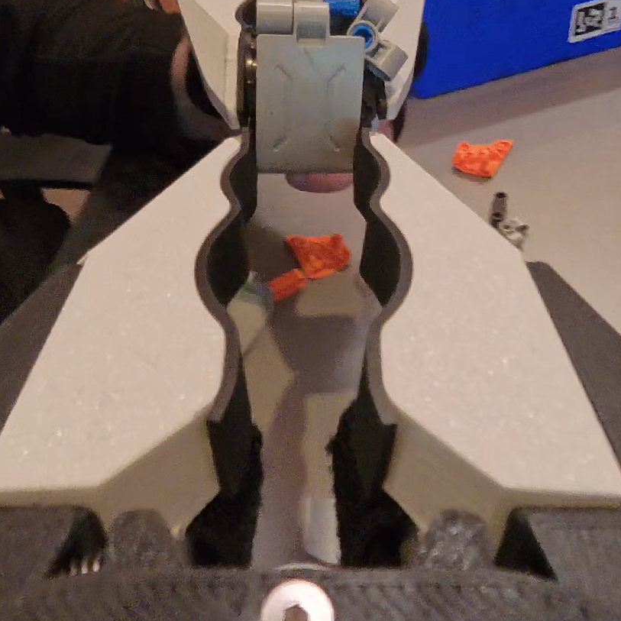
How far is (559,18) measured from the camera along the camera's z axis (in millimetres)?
399

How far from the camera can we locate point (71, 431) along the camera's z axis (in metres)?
0.072

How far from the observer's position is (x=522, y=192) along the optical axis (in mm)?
358

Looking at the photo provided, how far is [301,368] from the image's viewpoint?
30.6 centimetres

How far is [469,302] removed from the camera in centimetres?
8.7

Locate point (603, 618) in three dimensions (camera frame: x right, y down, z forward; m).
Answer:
(0.024, 0.024, 0.056)

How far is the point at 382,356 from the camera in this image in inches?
3.17

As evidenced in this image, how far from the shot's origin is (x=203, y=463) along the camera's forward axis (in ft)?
0.246

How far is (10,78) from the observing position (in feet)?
1.284

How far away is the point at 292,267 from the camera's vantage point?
1.143 feet
